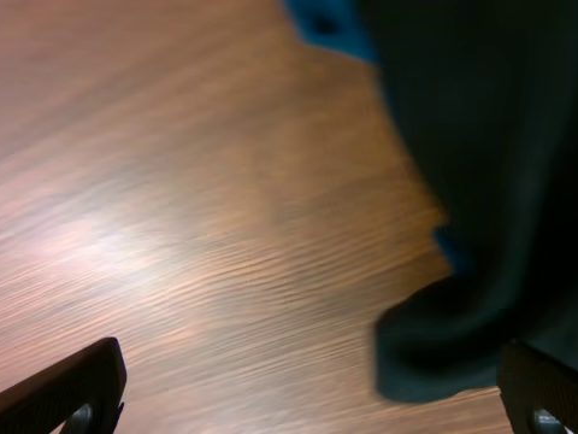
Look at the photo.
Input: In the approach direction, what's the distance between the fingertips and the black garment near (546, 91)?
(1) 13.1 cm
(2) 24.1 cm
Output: 1
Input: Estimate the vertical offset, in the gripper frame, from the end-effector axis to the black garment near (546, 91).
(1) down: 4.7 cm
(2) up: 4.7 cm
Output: 2
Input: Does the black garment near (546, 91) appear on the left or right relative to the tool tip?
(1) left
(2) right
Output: 2
